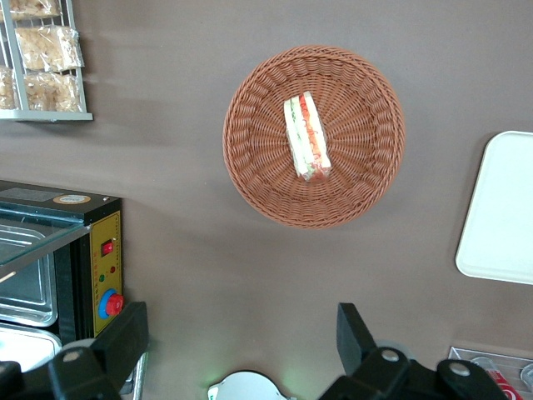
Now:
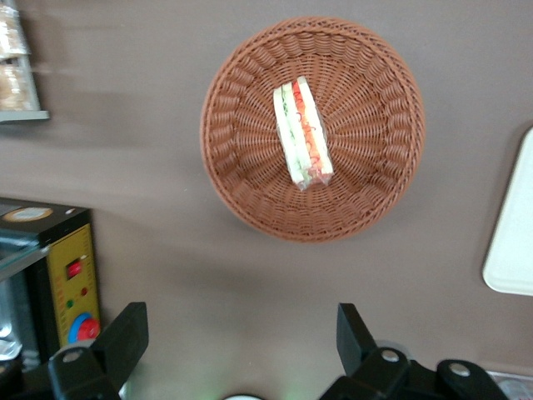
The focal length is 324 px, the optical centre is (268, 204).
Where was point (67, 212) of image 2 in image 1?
[104, 199]
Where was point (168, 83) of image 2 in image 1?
[196, 93]
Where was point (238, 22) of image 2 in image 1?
[257, 46]
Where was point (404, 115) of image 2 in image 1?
[389, 124]
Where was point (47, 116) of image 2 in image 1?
[91, 117]
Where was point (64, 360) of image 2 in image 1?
on the gripper
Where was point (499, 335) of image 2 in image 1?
[470, 316]
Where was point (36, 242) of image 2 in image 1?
[82, 220]
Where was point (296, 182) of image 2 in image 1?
[302, 174]
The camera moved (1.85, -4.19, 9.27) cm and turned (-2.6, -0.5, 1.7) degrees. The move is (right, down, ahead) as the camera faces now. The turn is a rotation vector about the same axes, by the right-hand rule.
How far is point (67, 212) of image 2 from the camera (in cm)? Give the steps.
Same point in image 1: (104, 199)
Lens distortion: small
With the camera's turn undone = (104, 199) rotated by (2.6, 0.5, -1.7) degrees = (107, 189)
Shift in x = 107 - 67 = 40 px
Pixels from centre = 107 - 268 = -161 px
Depth = (focal length * move right - pixels from centre * move ahead) / shift = (324 * 1.85 - (-161) * 9.27) / 40 = (599.4 - (-1492.47)) / 40 = 2091.87 / 40 = 52.3 cm
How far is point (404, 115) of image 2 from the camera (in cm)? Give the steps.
Same point in image 1: (389, 124)
Lens distortion: small
With the camera's turn undone = (389, 124) rotated by (2.6, 0.5, -1.7) degrees = (391, 104)
Shift in x = 391 - 404 = -13 px
Pixels from centre = 391 - 268 = 123 px
Depth = (focal length * move right - pixels from centre * move ahead) / shift = (324 * 1.85 - 123 * 9.27) / (-13) = (599.4 - 1140.21) / (-13) = -540.81 / (-13) = 41.6 cm
